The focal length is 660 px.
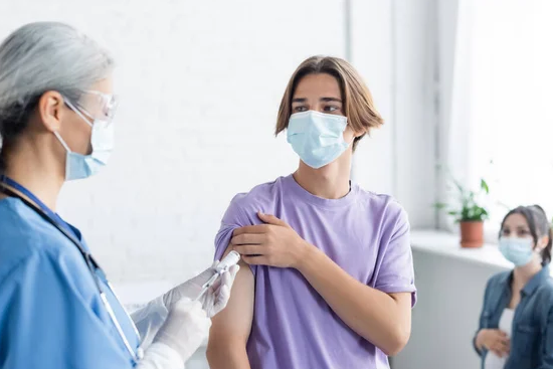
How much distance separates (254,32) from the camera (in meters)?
3.06

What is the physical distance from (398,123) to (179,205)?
1163 millimetres

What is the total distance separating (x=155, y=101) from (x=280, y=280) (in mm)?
1849

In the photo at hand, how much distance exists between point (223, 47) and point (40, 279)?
2.28 metres

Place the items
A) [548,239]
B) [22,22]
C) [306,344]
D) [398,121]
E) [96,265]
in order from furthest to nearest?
[398,121] → [22,22] → [548,239] → [306,344] → [96,265]

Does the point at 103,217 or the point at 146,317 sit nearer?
the point at 146,317

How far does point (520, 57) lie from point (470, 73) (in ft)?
0.84

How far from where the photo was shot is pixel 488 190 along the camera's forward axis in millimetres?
2741

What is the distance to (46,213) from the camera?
0.91m

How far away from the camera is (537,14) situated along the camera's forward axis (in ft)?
9.18

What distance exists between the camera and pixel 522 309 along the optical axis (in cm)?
203

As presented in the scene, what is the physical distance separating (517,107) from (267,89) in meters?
1.12

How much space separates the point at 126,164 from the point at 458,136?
1.57 meters

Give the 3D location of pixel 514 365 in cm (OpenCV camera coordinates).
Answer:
(74, 56, 203)

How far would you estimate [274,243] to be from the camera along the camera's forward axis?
1.17 metres

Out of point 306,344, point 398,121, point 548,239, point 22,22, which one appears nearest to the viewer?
point 306,344

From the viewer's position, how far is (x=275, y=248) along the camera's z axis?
117cm

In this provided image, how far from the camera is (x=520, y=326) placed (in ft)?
6.61

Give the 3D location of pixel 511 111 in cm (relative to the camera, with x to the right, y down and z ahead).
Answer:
(105, -33, 295)

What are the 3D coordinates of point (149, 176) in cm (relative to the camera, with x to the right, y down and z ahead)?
(-56, -4, 289)

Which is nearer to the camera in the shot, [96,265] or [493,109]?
[96,265]

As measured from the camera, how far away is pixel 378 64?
10.7 feet
